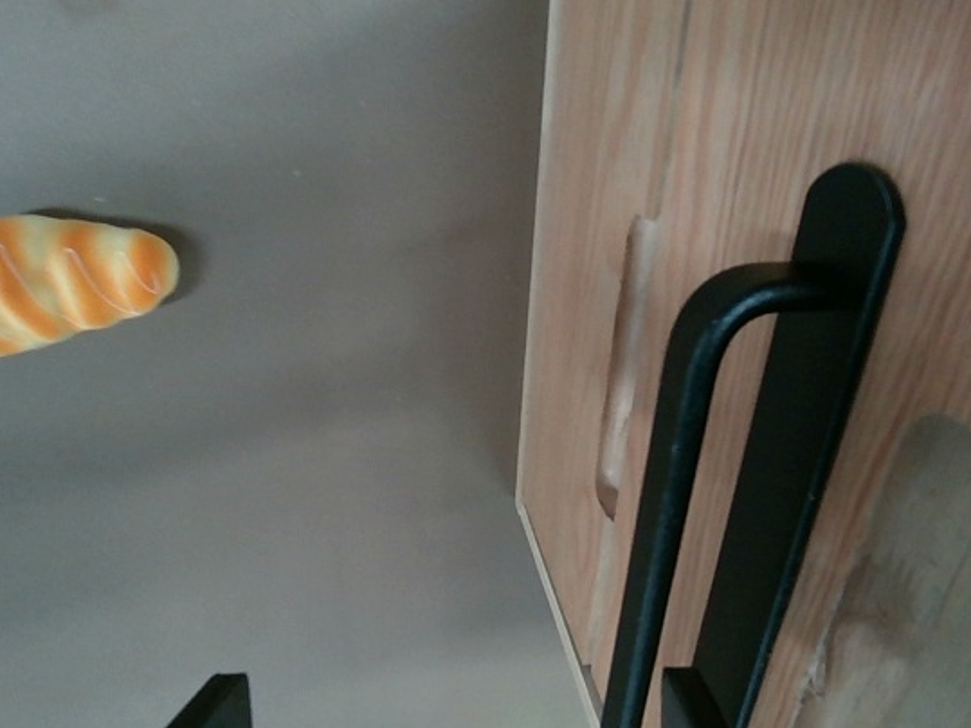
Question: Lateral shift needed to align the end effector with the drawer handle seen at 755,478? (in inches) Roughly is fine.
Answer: 3 inches right.

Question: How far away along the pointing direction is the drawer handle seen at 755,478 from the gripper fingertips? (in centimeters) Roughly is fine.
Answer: Around 2 centimeters.

